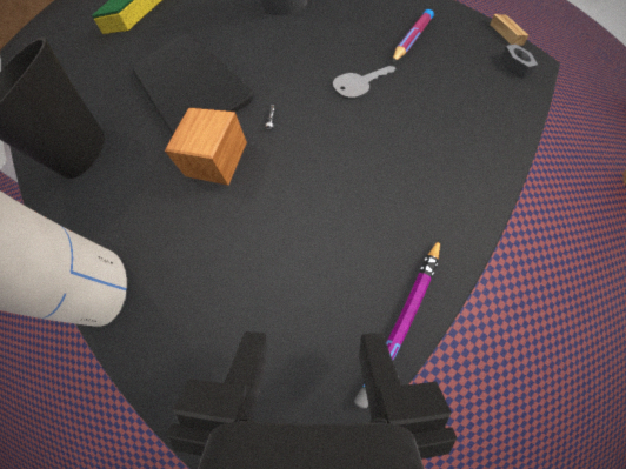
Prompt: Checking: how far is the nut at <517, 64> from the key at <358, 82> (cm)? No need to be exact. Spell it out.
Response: Seventeen centimetres.

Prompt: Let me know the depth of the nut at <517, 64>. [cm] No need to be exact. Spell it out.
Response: Twenty centimetres.

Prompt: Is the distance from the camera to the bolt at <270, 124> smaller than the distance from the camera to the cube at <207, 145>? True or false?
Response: False.

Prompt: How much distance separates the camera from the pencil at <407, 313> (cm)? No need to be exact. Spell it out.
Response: Fifteen centimetres.

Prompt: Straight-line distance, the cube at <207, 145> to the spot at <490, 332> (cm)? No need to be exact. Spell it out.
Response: One hundred ten centimetres.

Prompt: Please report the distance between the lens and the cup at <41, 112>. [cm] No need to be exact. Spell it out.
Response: Thirteen centimetres.

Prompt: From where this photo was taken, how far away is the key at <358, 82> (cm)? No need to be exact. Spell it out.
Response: Twenty centimetres.

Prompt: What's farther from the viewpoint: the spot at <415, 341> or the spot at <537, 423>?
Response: The spot at <537, 423>.

